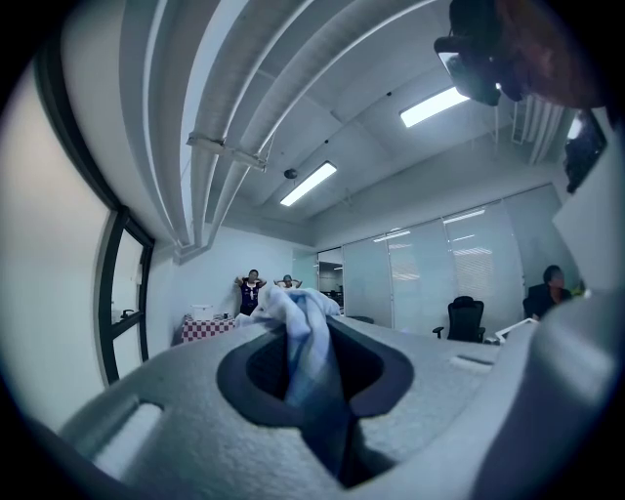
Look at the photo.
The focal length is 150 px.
[INFO] distance camera to the surface at (371, 200): 286 centimetres
[INFO] deeper object, the surface at (358, 209) vs the surface at (373, 308): the surface at (358, 209)
[INFO] straight-line distance the surface at (373, 308) to the surface at (336, 227): 197 centimetres
[INFO] camera depth of the surface at (283, 217): 348 centimetres
